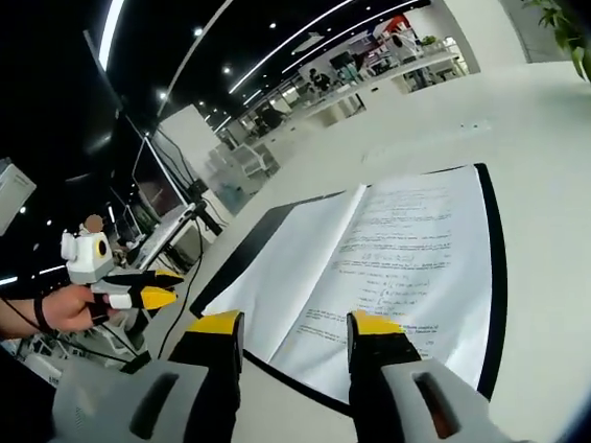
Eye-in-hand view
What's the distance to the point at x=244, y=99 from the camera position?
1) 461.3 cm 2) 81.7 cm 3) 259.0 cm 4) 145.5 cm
1
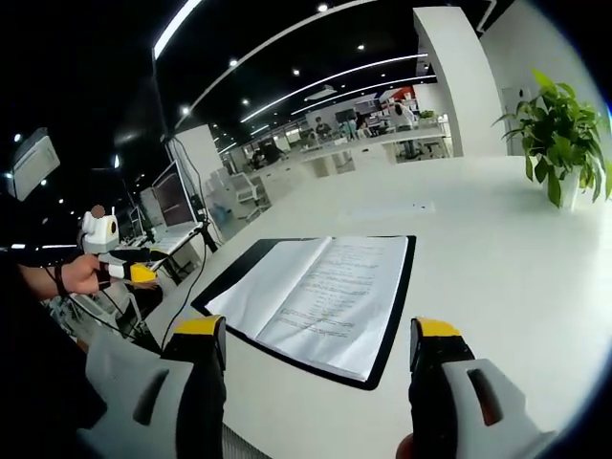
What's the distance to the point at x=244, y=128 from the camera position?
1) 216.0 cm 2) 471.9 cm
2
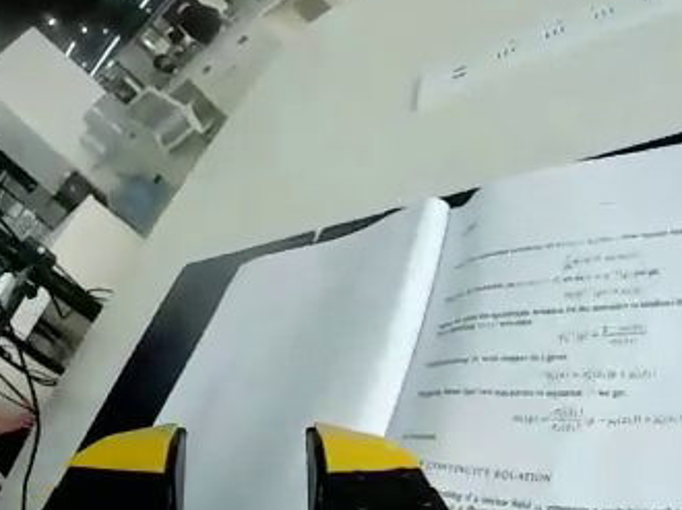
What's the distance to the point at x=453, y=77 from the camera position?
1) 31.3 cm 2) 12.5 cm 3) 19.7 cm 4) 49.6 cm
1
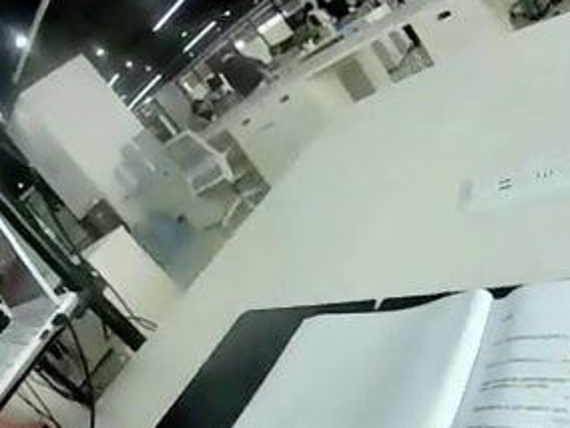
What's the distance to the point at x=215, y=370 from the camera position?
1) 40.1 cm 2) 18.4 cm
1
